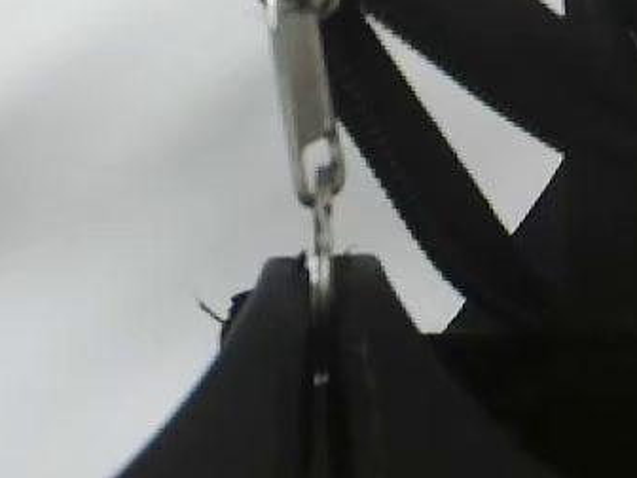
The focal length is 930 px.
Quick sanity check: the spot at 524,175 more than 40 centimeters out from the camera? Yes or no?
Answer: No
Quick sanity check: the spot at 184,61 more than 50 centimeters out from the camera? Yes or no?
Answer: No
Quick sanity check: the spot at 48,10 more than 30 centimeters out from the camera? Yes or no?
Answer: Yes
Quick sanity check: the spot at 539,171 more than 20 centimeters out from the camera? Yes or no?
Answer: Yes
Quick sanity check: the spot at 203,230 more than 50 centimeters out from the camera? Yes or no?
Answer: No
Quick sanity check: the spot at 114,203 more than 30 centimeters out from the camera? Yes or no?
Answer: Yes
